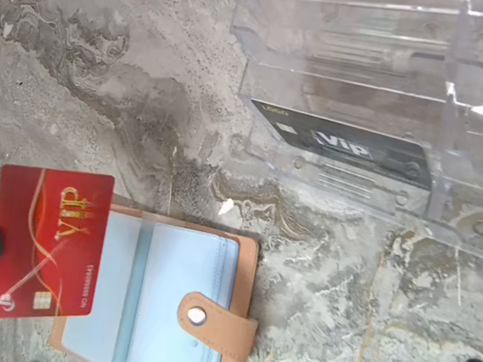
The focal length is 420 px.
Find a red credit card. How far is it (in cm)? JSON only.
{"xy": [54, 206], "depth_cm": 20.8}
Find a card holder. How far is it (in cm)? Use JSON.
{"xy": [154, 318], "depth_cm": 26.7}
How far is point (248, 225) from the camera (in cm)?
26.1
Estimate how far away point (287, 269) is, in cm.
24.0
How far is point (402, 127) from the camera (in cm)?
22.2
